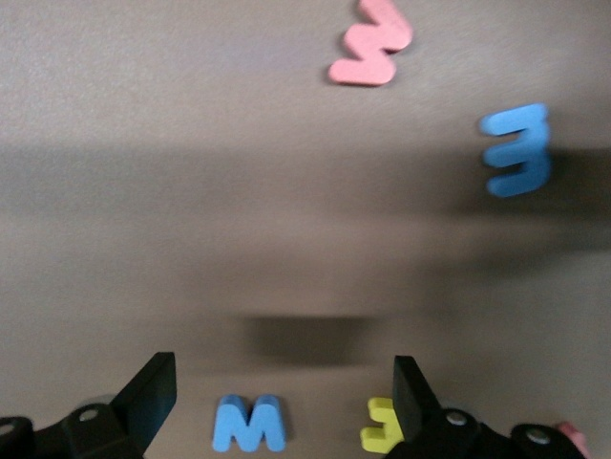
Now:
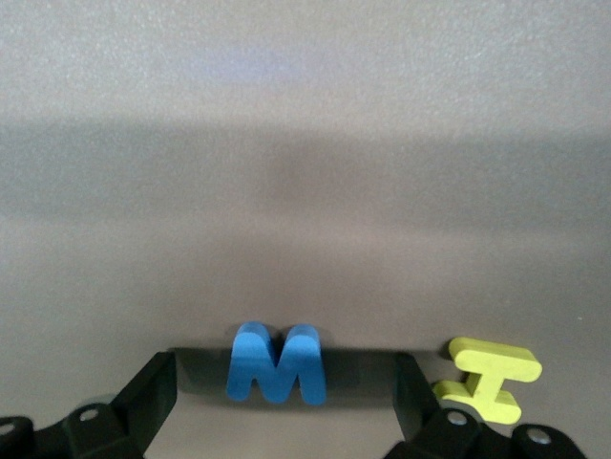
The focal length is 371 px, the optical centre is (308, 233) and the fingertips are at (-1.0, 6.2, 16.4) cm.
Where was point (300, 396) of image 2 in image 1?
[266, 446]
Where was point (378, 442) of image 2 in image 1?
out of view
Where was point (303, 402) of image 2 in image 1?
[268, 449]
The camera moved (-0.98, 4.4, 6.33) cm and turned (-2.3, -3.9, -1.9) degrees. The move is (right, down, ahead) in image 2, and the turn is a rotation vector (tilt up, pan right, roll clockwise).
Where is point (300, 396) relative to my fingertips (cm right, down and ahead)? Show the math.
In image 1: (266, 446)
Lens distortion: small
With the camera's turn undone = (266, 446) rotated by (2.3, 3.9, 1.9) degrees = (285, 424)
Shift in y = 424 - 396 = 28 px
Pixels from centre = 424 - 233 = 191 px
Depth = (focal length * move down - pixels from centre * move ahead) / shift = (371 * 4.4 - 191 * 6.33) / 28 = (1632.4 - 1209.03) / 28 = 423.37 / 28 = 15.1 cm
Right of the camera = (x - centre x) * depth / focal length = (300 - 308) * 15.1 / 371 = -0.3 cm
Down from the camera = (y - centre y) * depth / focal length = (396 - 233) * 15.1 / 371 = 6.6 cm
Offset = (right, down, depth) - fingertips = (-0.3, 6.6, 15.1) - (-1.0, 6.2, 16.4) = (0.7, 0.4, -1.3) cm
Between the fingers? yes
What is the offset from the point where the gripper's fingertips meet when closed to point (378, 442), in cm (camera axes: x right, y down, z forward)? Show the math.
In image 1: out of view, so can't triangulate
Depth: about 15.5 cm
Right of the camera = (x - centre x) * depth / focal length = (378 - 308) * 15.5 / 371 = 2.9 cm
Down from the camera = (y - centre y) * depth / focal length = (442 - 233) * 15.5 / 371 = 8.7 cm
Offset = (right, down, depth) - fingertips = (2.9, 8.7, 15.5) - (-1.0, 6.2, 16.4) = (3.9, 2.5, -0.9) cm
Between the fingers? no
